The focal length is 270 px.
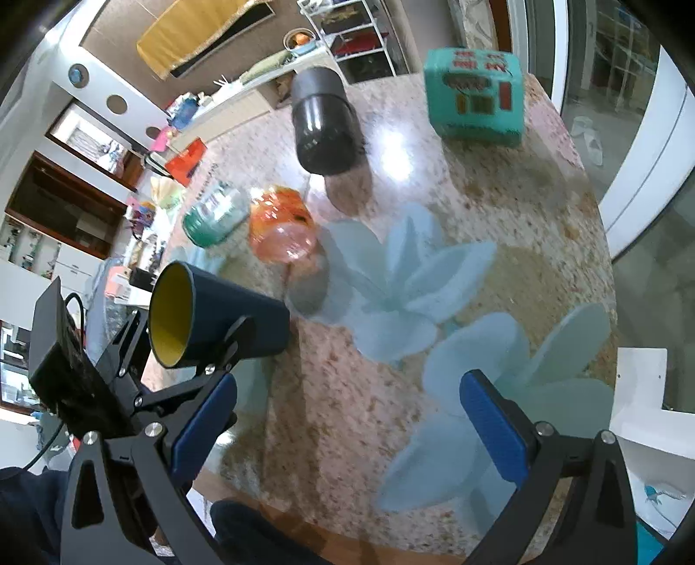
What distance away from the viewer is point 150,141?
2.030m

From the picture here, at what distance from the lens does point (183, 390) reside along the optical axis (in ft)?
0.445

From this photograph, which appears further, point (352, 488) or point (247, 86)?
point (247, 86)

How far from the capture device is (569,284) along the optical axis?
0.166m

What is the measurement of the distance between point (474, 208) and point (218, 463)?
1.299ft

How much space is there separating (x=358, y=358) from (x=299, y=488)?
5.77 inches

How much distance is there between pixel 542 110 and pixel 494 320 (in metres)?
0.282

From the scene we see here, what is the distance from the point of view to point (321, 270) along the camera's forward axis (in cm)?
25.9

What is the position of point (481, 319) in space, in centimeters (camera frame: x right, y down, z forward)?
(10.4, 1.9, 19.2)

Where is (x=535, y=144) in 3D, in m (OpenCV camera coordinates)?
(0.203, -0.163, 0.203)

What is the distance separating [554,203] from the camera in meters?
0.185

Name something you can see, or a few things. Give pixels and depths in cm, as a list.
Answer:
- orange jar (282, 230): 22.3 cm
- dark cylindrical container (323, 126): 23.1 cm
- cup (216, 314): 15.5 cm
- green-capped jar (215, 214): 28.6 cm
- teal box (475, 100): 16.4 cm
- table (542, 208): 18.9 cm

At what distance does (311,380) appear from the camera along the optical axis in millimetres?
233

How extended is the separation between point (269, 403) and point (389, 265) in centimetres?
17.8

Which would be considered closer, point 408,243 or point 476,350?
point 476,350

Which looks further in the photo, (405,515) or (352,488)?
(352,488)

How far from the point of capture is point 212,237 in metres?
0.307

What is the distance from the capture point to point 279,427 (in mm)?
233
